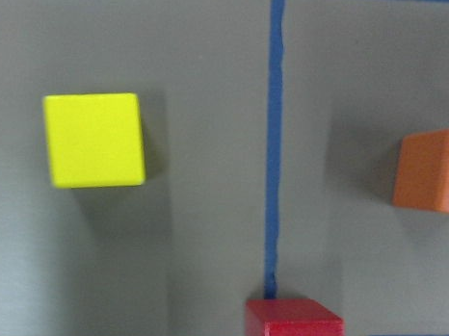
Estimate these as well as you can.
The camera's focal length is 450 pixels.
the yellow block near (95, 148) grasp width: 4.9cm
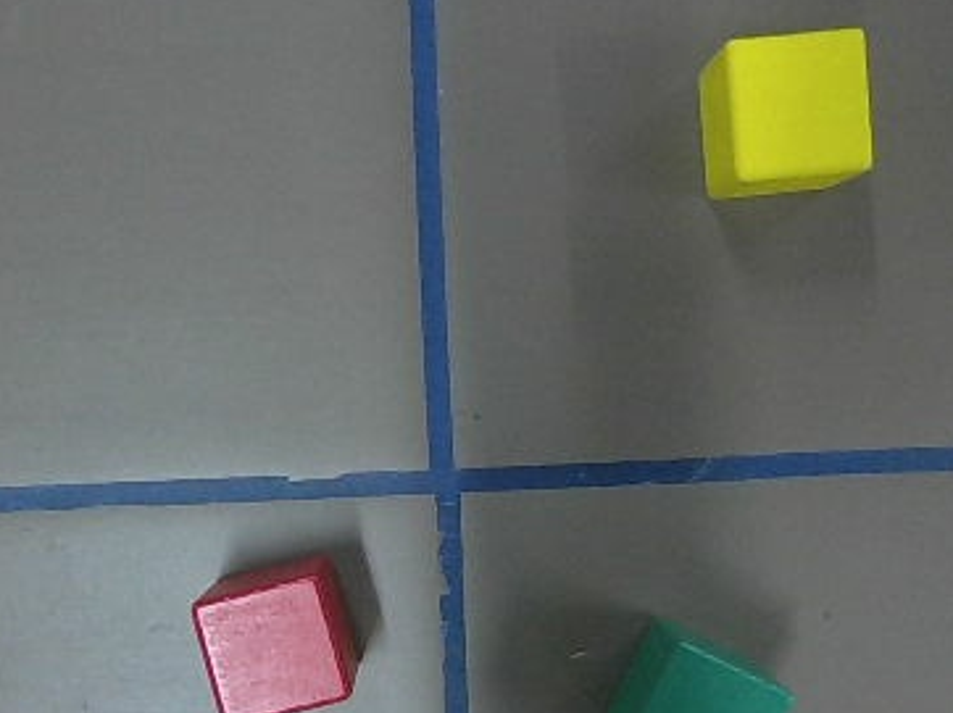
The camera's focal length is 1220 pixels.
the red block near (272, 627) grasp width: 5.3cm
